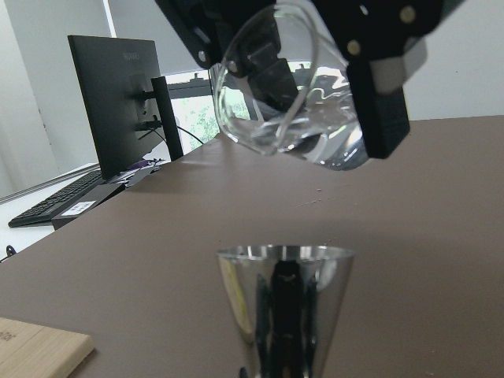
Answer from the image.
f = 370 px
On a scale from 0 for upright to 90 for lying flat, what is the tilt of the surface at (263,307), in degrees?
Around 8 degrees
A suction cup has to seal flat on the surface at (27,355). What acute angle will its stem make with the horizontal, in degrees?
Around 89 degrees
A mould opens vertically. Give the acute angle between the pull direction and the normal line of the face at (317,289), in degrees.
Around 87 degrees
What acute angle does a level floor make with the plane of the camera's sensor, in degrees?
Around 70 degrees
